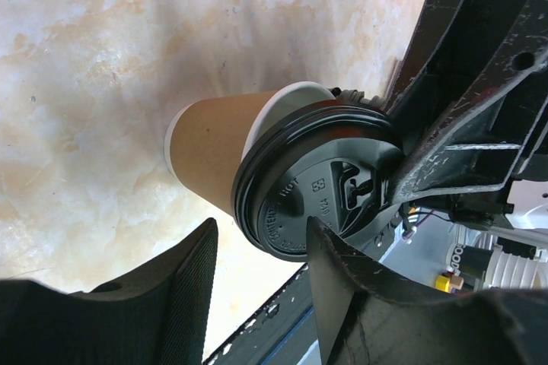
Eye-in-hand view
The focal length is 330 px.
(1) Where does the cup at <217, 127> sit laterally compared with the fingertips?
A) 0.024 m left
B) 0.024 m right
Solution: A) 0.024 m left
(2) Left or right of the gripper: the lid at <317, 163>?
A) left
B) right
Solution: B) right
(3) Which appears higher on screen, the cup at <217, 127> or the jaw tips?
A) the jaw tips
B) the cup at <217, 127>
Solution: B) the cup at <217, 127>
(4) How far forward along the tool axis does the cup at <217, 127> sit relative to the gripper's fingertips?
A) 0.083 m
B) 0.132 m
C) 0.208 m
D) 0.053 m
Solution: D) 0.053 m
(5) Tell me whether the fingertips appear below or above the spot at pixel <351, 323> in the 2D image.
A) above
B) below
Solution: A) above
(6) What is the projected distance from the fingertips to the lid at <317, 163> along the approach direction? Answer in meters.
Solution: 0.016 m
